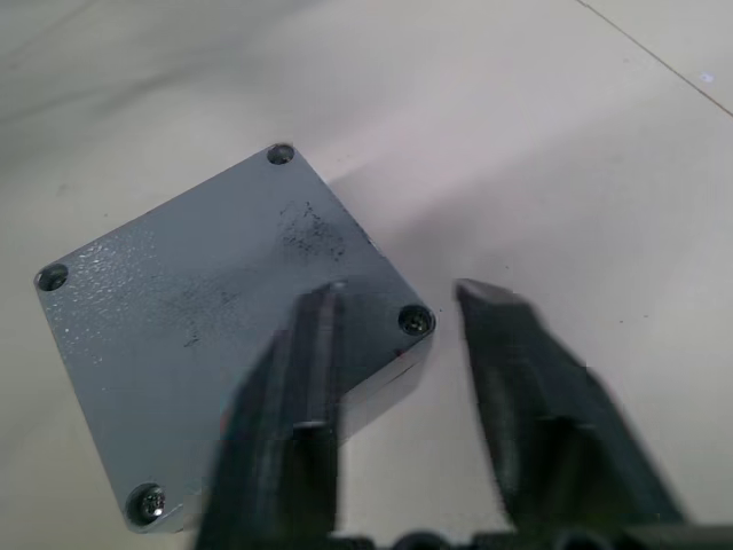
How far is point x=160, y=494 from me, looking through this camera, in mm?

90 mm

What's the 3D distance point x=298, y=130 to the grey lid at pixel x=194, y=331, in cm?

13.3 cm

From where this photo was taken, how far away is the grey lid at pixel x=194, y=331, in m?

0.108 m

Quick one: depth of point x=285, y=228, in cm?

11.9 cm

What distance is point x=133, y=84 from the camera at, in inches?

9.3 in

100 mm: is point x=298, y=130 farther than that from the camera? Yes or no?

Yes

